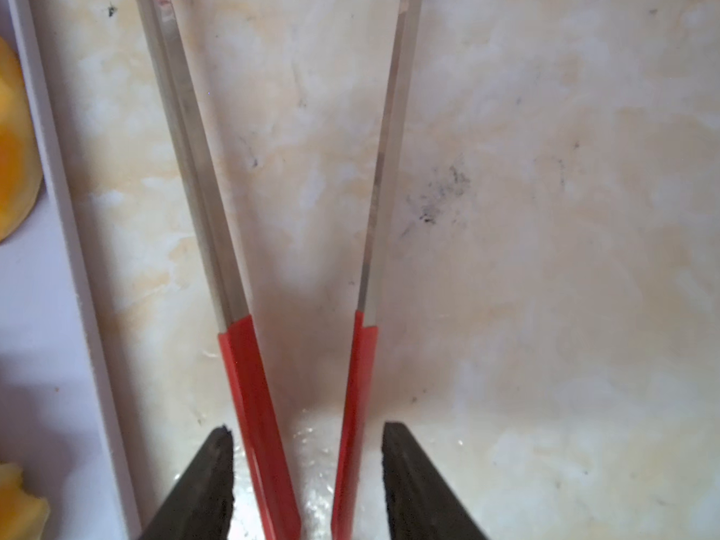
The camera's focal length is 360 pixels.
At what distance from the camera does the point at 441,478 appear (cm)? Approximately 7.5 cm.
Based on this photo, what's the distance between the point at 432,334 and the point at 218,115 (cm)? It's about 10.4 cm.
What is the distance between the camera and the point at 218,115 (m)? It's roughly 0.123 m from the lens.
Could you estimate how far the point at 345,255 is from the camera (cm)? Its depth is about 12.7 cm.
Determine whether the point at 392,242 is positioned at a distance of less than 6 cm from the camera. no
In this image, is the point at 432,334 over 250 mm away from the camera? no
